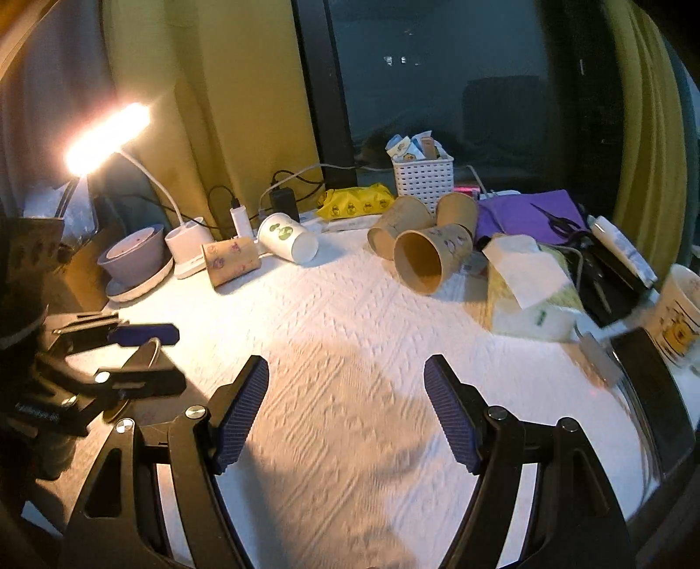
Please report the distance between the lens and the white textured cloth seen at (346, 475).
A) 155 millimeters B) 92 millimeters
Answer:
A
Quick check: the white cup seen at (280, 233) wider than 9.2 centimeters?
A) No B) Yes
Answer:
A
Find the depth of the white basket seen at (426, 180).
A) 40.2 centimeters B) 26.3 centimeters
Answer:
A
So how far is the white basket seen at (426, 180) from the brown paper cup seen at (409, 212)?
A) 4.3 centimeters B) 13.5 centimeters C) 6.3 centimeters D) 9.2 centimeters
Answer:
D
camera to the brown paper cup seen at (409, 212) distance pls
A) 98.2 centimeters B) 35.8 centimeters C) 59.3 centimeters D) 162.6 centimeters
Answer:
B
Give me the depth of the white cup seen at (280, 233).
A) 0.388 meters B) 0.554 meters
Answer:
A
